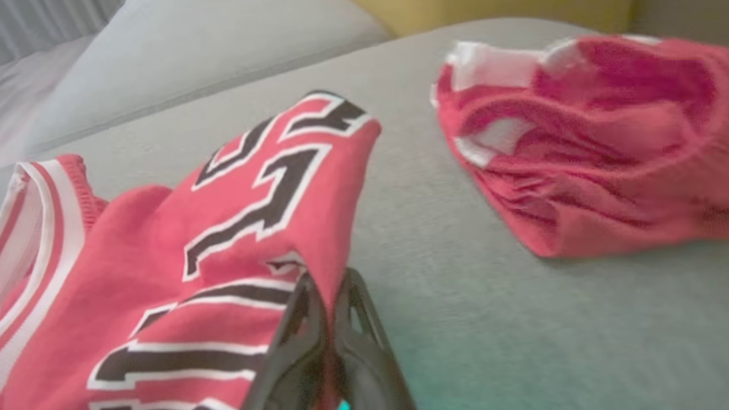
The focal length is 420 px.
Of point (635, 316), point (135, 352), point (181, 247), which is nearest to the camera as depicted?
point (135, 352)

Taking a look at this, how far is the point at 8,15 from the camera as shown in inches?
112.66

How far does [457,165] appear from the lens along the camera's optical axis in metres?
0.227

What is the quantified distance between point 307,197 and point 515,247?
114mm

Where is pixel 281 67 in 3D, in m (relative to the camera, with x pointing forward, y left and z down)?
(0.559, 0.109, -0.180)

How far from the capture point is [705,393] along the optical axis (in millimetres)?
125

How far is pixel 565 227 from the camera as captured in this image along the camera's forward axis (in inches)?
6.38

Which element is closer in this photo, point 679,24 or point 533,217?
point 533,217

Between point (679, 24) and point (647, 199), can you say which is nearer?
point (647, 199)

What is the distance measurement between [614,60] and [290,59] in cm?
43.4

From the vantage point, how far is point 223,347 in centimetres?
9.7

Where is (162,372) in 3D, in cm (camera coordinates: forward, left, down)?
(9.3, 4.9, 4.1)

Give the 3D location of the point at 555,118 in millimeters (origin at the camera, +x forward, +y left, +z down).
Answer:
(198, -85, -38)

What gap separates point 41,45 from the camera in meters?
3.026

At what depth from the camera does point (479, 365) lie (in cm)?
14.2

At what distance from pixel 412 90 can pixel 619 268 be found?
18.8cm

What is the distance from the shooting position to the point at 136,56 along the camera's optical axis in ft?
2.024

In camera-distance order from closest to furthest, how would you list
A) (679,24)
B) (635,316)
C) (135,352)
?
(135,352), (635,316), (679,24)

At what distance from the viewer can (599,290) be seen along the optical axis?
0.517 ft

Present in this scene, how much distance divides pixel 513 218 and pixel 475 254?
24mm

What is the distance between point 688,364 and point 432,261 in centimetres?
9.0

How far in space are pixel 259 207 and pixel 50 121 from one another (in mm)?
604

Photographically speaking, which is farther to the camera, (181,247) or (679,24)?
(679,24)
